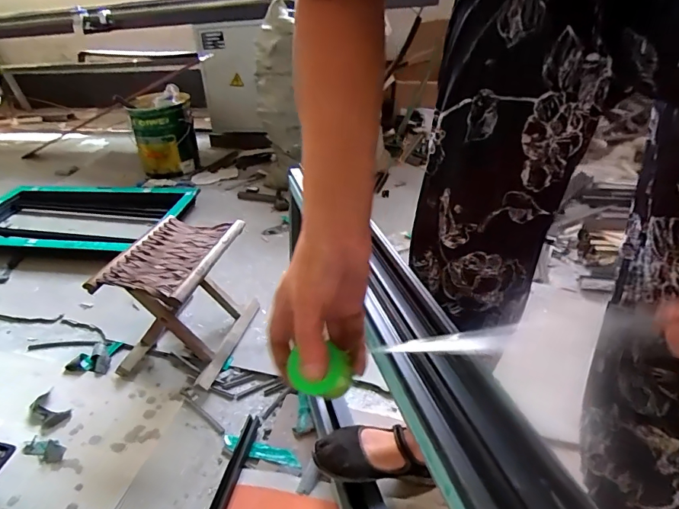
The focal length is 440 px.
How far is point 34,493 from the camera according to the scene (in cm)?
77.0

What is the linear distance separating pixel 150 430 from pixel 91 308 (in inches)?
19.79

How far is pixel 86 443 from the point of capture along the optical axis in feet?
2.821

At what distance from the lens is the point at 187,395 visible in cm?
98.0

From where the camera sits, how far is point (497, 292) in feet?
1.846

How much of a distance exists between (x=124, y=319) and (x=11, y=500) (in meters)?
0.538

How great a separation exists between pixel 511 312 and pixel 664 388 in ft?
0.578

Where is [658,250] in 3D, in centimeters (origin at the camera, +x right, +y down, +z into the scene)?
(33.2, -0.5, 50.0)

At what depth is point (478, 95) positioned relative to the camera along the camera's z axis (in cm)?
45.6

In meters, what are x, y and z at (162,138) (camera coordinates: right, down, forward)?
(-0.811, -0.534, 1.930)

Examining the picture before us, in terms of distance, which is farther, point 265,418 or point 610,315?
point 265,418

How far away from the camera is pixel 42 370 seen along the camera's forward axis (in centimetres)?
102.1

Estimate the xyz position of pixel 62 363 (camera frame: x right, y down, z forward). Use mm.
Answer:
(-706, 276, 1048)

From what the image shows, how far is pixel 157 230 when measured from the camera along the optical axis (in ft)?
3.525

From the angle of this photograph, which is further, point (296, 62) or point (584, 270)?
point (584, 270)

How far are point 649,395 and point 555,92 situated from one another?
0.393 m

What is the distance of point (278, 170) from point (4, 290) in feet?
3.718

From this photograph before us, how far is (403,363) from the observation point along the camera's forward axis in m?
0.404

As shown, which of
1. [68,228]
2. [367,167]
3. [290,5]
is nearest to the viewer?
[367,167]

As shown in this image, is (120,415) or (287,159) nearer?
(120,415)

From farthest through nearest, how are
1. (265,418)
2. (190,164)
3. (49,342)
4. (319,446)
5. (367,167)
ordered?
1. (190,164)
2. (49,342)
3. (265,418)
4. (319,446)
5. (367,167)

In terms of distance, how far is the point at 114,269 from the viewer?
91.6 cm

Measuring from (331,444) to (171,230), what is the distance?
0.681 metres
